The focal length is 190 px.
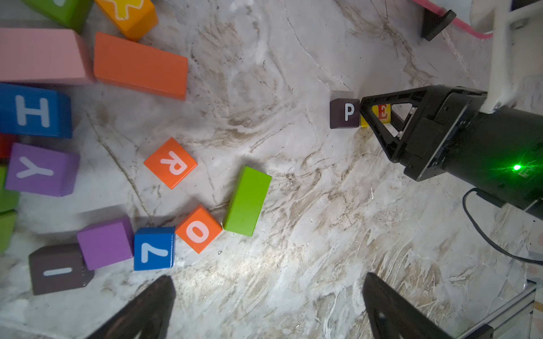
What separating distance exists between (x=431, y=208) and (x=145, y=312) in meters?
0.383

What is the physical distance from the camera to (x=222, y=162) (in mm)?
186

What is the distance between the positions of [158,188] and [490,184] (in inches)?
10.06

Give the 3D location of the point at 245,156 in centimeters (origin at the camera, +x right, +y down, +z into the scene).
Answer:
(-2.3, -1.7, 19.3)

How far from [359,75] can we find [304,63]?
0.252 feet

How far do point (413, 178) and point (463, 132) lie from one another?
0.045 m

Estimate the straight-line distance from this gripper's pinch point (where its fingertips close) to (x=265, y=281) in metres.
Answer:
0.135

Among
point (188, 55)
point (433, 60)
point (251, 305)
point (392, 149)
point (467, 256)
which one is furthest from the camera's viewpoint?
point (467, 256)

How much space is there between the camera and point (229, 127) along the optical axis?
0.605 ft

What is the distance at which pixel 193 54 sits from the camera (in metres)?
0.168

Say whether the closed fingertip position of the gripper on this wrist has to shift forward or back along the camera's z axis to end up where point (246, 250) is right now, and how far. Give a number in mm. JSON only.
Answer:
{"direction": "forward", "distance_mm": 108}

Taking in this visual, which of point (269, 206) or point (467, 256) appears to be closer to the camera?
point (269, 206)

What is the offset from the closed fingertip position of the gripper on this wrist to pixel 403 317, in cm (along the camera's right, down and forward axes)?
(4.7, -0.4, -2.9)

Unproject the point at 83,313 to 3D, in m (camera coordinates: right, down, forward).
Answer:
(-0.155, 0.108, 0.159)

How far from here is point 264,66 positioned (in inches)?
7.47

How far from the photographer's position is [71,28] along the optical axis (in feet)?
0.432

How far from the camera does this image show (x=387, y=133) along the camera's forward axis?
0.192m

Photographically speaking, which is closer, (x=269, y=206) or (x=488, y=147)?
(x=488, y=147)

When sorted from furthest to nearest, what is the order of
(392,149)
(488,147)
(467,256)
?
1. (467,256)
2. (392,149)
3. (488,147)

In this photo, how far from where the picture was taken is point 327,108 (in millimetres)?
220

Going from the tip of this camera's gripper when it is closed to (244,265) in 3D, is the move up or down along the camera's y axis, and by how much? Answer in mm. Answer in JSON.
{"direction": "down", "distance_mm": 40}

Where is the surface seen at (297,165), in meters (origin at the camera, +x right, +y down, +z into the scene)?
(0.033, -0.010, 0.214)

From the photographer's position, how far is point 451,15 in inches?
8.89

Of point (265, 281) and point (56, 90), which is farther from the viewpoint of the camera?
point (265, 281)

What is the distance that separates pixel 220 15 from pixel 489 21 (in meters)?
0.200

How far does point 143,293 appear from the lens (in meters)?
0.080

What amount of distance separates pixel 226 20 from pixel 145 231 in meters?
0.190
